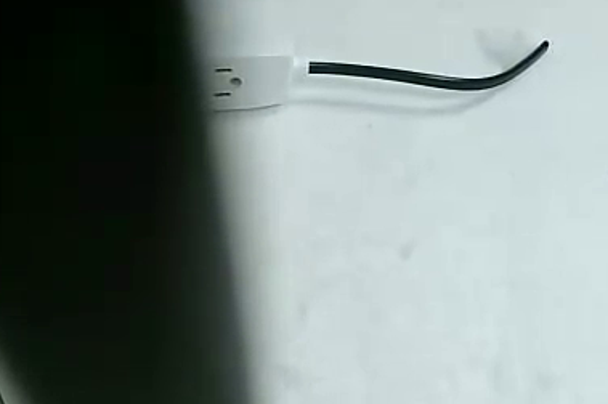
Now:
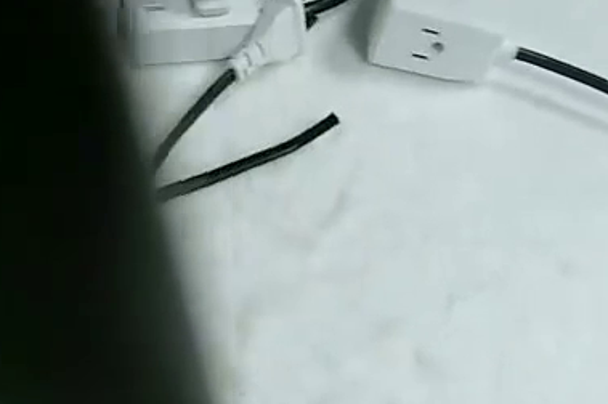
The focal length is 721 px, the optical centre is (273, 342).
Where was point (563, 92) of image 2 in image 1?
[363, 90]
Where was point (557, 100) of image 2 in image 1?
[359, 99]
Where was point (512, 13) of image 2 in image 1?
[300, 31]
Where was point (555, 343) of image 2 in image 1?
[408, 323]
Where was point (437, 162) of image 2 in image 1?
[260, 185]
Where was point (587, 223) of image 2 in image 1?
[413, 204]
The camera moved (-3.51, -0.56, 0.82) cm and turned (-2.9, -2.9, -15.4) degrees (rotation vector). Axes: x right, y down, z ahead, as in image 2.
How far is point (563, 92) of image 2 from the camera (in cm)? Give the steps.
In image 1: (363, 90)
Lens distortion: small
With the camera's turn undone = (363, 90) rotated by (2.9, 2.9, 15.4) degrees = (473, 85)
Shift in x = 473 − 563 = -90 px
Pixels from centre = 473 − 273 = 200 px
Depth = (focal length × move right − pixels from centre × move ahead) / shift = (721 × (-3.51) − 200 × 0.82) / (-90) = (-2530.71 − 164) / (-90) = -2694.71 / (-90) = 29.9 cm
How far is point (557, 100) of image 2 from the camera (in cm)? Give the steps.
In image 1: (359, 99)
Lens distortion: small
With the camera's turn undone = (359, 99) rotated by (2.9, 2.9, 15.4) degrees = (466, 93)
Shift in x = 466 − 557 = -91 px
Pixels from centre = 466 − 273 = 193 px
Depth = (focal length × move right − pixels from centre × move ahead) / shift = (721 × (-3.51) − 193 × 0.82) / (-91) = (-2530.71 − 158.26) / (-91) = -2688.97 / (-91) = 29.5 cm
